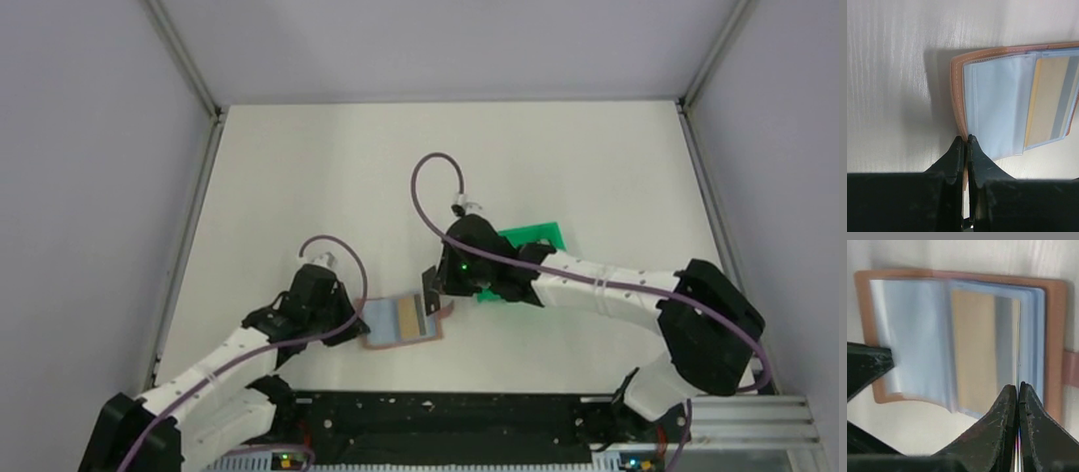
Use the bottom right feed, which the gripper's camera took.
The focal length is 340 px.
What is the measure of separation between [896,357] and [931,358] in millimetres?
30

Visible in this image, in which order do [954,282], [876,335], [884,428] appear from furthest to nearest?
1. [884,428]
2. [876,335]
3. [954,282]

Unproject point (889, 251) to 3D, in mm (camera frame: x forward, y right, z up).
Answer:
(261, -53, 77)

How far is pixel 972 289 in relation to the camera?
0.707ft

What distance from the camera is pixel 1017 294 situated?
19.4 centimetres

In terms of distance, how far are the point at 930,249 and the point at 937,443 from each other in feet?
0.522

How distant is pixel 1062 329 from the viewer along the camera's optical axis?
19.0 cm

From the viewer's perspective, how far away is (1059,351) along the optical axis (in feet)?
0.634

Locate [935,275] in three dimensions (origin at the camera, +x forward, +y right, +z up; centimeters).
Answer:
(24.0, -1.8, 5.6)

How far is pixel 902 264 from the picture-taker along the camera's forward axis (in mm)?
256

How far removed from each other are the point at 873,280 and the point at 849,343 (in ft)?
0.159

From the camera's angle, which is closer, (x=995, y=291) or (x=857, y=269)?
(x=995, y=291)

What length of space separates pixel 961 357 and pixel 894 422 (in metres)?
0.123

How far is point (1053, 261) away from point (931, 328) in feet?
0.330

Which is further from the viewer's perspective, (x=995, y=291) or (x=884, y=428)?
(x=884, y=428)

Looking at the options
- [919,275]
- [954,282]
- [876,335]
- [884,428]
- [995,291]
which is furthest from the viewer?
[884,428]

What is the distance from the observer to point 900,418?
32.0 centimetres

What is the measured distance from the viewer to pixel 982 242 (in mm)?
209

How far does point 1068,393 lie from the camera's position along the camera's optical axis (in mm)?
202

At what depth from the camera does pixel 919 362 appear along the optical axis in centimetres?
26.4

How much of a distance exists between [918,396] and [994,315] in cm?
10.2

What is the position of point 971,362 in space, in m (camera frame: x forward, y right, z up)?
(0.233, 0.006, -0.004)
